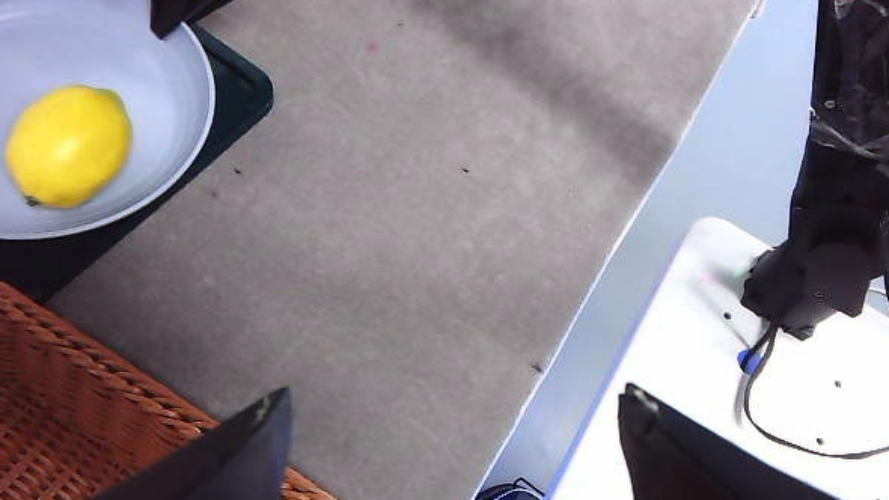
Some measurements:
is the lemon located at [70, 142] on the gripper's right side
no
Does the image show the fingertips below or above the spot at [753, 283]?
below
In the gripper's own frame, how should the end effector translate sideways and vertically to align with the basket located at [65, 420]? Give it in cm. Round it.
22 centimetres left and 14 centimetres down
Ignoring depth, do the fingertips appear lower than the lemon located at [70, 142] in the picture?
yes
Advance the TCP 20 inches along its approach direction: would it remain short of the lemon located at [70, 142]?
no
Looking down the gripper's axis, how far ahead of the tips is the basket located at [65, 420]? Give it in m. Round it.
0.21 metres
